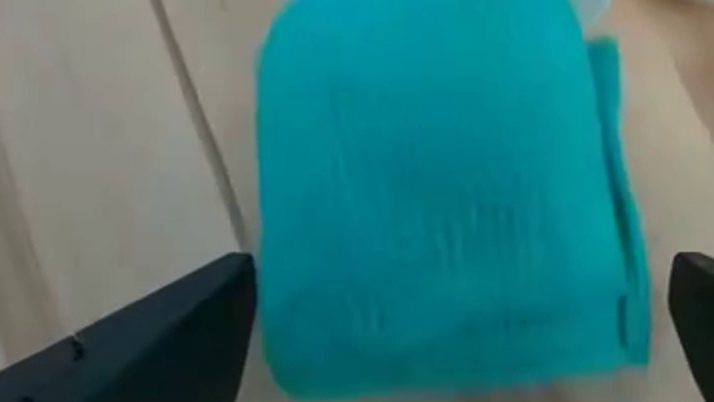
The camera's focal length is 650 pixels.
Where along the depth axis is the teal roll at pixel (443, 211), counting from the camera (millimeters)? 81 mm
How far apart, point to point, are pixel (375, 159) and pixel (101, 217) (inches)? 3.1 in
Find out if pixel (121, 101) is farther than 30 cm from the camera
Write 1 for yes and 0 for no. 0
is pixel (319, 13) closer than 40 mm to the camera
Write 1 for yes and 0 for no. 0
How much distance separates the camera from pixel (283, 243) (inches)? 3.4 in
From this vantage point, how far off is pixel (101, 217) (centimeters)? 14.0 cm
